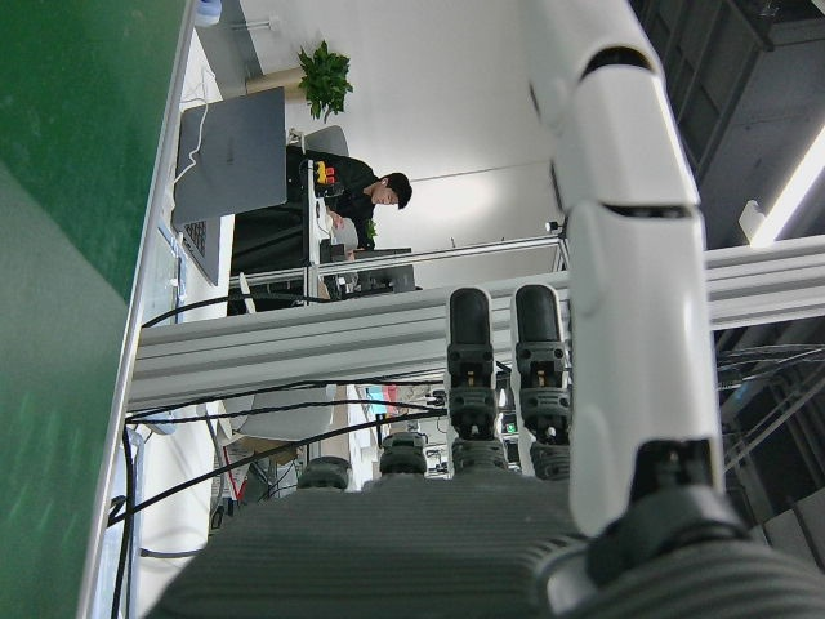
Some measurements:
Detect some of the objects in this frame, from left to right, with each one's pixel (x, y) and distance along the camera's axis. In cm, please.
gray laptop: [239, 168], 118.9 cm
aluminum profile beam: [405, 332], 48.7 cm

